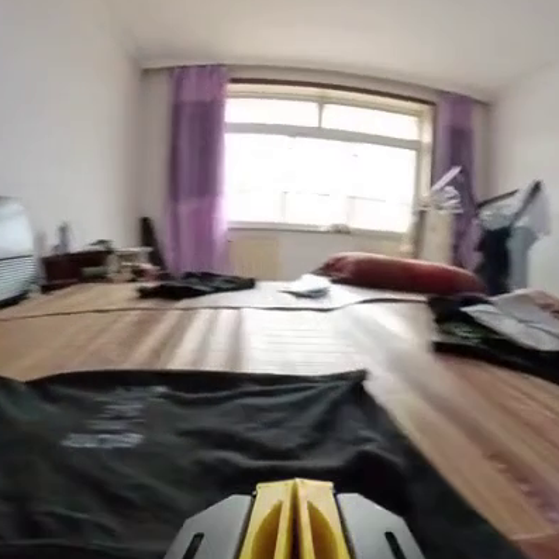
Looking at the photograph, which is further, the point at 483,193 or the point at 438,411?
the point at 483,193

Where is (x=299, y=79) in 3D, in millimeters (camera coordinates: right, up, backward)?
(227, 2633, -5108)

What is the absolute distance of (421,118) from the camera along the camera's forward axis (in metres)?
5.540

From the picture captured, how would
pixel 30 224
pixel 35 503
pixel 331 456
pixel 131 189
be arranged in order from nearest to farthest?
pixel 35 503
pixel 331 456
pixel 30 224
pixel 131 189

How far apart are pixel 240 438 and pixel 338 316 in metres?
0.880

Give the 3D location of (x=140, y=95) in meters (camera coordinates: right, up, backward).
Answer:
(-1.731, 2.492, -4.978)

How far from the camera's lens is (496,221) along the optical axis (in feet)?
11.345

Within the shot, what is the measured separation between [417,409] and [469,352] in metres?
0.293

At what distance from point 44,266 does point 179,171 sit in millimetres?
2645

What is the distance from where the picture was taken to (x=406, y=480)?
0.325 m

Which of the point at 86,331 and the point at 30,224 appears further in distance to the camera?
the point at 30,224

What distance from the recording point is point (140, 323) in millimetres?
1146

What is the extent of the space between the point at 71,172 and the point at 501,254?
3.678 meters

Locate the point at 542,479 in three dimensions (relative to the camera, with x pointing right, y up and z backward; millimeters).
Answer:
(283, -186, -325)

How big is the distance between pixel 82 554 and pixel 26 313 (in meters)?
1.539

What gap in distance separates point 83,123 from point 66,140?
0.401 metres

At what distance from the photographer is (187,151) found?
5057 mm

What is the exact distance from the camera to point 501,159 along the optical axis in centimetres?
489.3

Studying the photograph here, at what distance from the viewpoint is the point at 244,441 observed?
0.427 meters

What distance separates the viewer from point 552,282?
368.0 centimetres

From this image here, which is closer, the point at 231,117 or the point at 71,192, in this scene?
the point at 71,192

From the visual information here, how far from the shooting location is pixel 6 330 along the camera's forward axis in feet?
3.752

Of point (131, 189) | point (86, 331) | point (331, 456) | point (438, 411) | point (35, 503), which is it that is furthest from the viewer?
point (131, 189)
